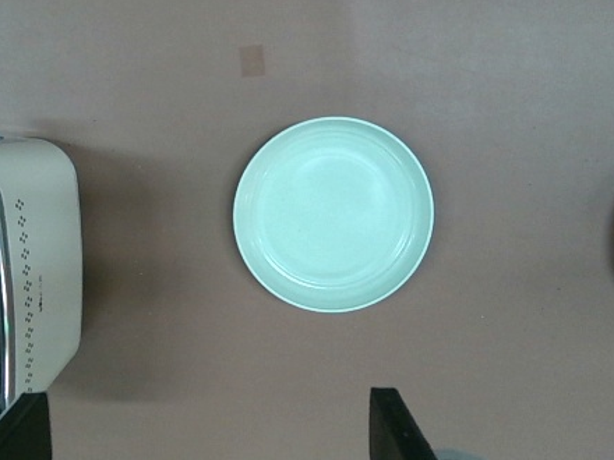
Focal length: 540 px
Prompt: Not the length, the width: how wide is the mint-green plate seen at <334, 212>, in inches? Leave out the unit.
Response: 7.9

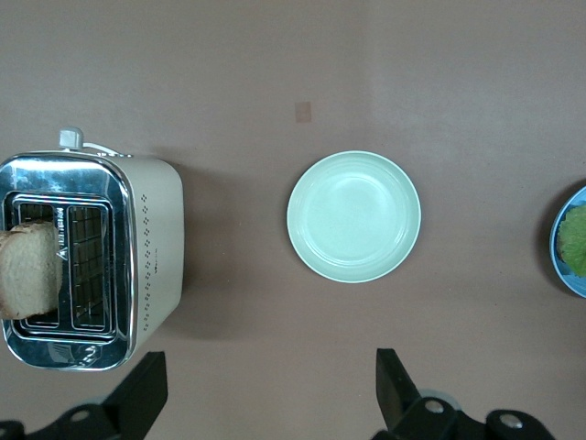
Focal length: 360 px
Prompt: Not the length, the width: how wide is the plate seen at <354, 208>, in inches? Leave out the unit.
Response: 7.9

